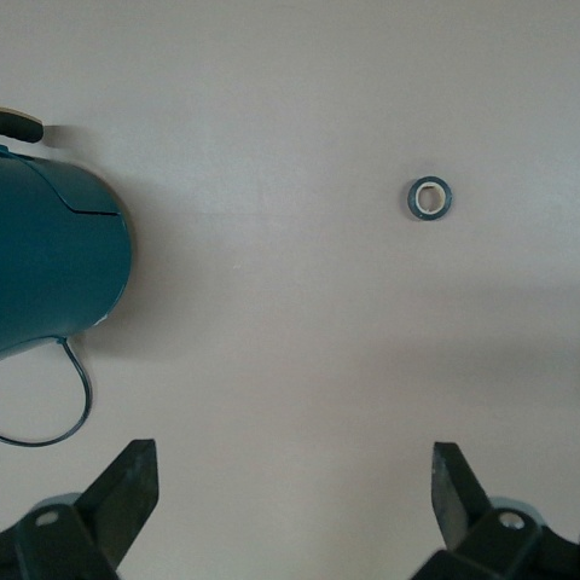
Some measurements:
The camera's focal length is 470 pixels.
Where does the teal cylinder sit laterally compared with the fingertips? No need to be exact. The TCP must translate sideways to align with the teal cylinder, by 25 cm left.
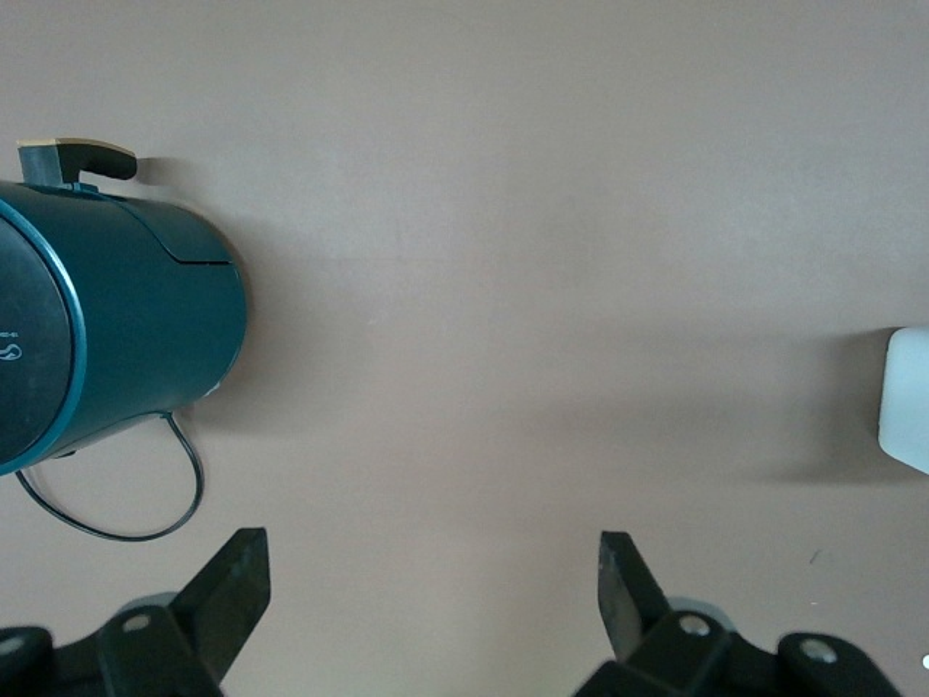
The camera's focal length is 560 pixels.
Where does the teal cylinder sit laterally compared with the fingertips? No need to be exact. The TCP must translate sideways to align with the teal cylinder, by 24 cm left.
